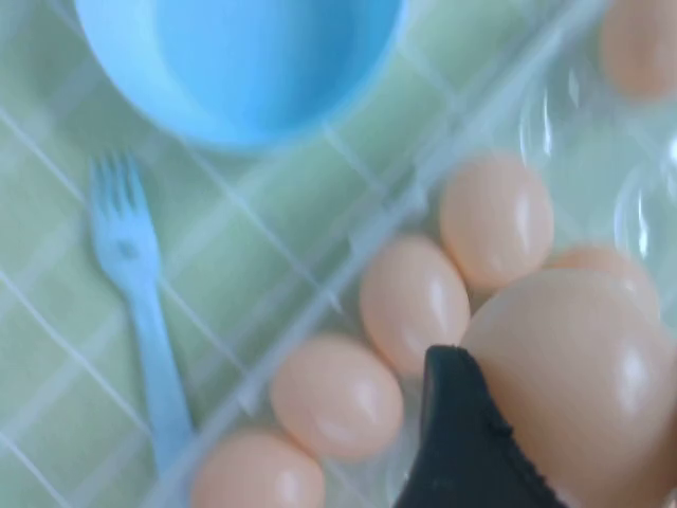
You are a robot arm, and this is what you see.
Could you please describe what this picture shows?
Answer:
A dark gripper finger is beside an egg in the foreground, with more eggs in a clear tray, a fork and a round bowl-like item on a checked green surface.
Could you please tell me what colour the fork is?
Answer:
The fork is light blue.
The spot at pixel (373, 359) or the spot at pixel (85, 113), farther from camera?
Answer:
The spot at pixel (85, 113), I'd say.
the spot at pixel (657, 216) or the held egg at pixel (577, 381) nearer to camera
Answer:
The closer one is the held egg at pixel (577, 381).
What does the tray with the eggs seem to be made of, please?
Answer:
Clear plastic
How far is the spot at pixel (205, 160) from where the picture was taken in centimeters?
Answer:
The depth is 29.4 centimetres.
